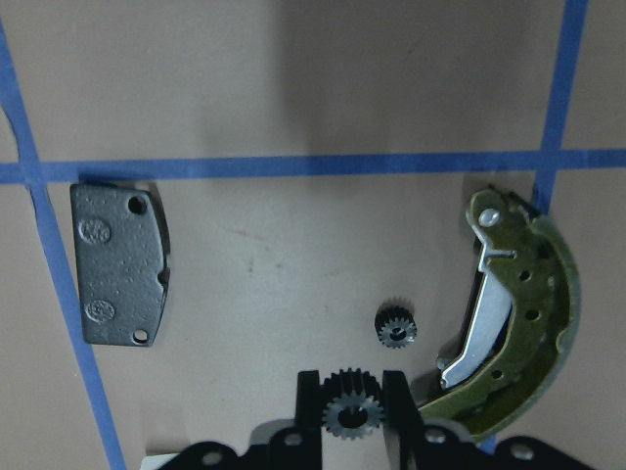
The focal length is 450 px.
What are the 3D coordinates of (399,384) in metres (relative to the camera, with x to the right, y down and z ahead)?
(0.026, 0.046, 0.142)

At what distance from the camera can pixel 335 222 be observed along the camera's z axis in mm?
228

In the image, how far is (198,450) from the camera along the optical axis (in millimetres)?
107

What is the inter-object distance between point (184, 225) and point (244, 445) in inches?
6.19

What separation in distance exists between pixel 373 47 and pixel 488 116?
63 millimetres

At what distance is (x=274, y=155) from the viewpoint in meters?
0.21

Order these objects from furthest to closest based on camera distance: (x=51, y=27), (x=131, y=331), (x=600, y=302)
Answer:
(x=600, y=302), (x=131, y=331), (x=51, y=27)

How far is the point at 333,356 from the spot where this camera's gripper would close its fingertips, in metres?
0.11

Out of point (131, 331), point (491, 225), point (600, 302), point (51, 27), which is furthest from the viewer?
point (600, 302)

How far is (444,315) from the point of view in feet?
0.84

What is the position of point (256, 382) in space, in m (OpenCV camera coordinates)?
(-0.035, 0.087, 0.270)

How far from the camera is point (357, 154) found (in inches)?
8.37

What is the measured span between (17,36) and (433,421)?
20.9 cm

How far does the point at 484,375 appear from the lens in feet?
0.84

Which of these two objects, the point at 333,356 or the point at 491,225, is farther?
the point at 333,356

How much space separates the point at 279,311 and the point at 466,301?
104mm

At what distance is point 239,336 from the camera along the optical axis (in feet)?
0.84

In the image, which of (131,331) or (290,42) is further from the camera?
(131,331)

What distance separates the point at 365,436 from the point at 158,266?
14.0 centimetres

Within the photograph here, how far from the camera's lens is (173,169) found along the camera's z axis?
211 mm

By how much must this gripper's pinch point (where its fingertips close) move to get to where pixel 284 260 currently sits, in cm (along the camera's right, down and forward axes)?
(-2.9, -4.5, 7.5)

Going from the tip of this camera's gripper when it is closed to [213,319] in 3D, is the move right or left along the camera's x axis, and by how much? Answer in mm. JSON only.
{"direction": "left", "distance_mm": 68}

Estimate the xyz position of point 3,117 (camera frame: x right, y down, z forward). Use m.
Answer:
(-0.135, -0.052, 0.196)

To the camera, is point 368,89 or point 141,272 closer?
point 368,89

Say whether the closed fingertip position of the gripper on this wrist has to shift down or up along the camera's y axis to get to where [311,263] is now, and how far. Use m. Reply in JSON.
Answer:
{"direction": "up", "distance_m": 0.043}

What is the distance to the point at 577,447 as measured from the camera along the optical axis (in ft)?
1.03

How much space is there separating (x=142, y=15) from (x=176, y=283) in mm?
126
